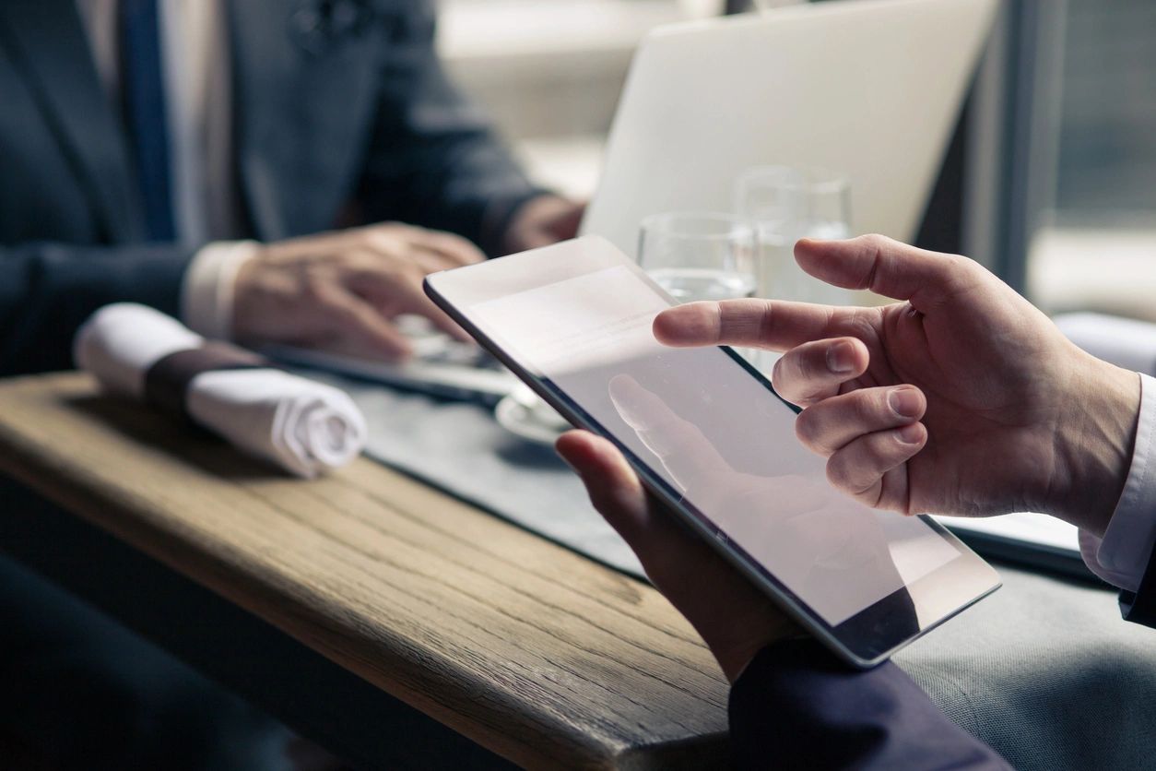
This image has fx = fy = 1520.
| deeper of the dark napkin ring at pixel x=189, y=368 and the white dress shirt cuff at pixel x=214, y=287 | white dress shirt cuff |
| distance between the white dress shirt cuff at pixel x=214, y=287 and the dark napkin ring at pixel x=189, y=368 (millimeters) | 211 |
| camera range to the spot at x=867, y=50 (millimeters) | 850 |
